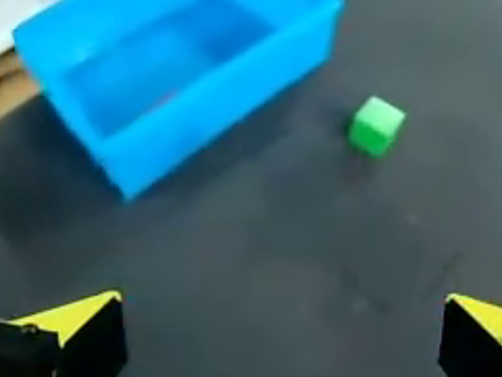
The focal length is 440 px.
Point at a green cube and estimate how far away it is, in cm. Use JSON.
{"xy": [373, 130], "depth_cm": 32.5}
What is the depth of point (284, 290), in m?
0.274
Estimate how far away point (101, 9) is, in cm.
35.9
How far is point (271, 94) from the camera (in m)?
0.366
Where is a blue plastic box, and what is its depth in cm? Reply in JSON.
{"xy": [161, 55], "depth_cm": 39.0}
